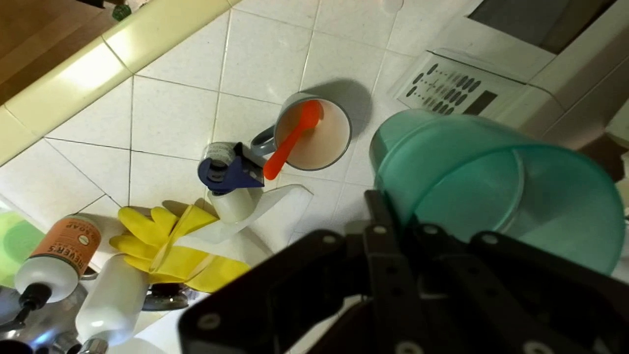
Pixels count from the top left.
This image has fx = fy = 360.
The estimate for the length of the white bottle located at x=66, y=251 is 11.3 cm.
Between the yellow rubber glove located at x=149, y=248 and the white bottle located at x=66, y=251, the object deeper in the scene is the yellow rubber glove.
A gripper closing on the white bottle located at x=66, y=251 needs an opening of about 6.7 cm.
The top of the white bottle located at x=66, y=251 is 12.3 cm above the work surface.
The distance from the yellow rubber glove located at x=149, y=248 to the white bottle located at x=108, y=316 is 10.5 cm.
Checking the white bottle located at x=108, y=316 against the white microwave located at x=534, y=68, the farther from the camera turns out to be the white bottle.
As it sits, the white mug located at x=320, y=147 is 9.9 cm tall.
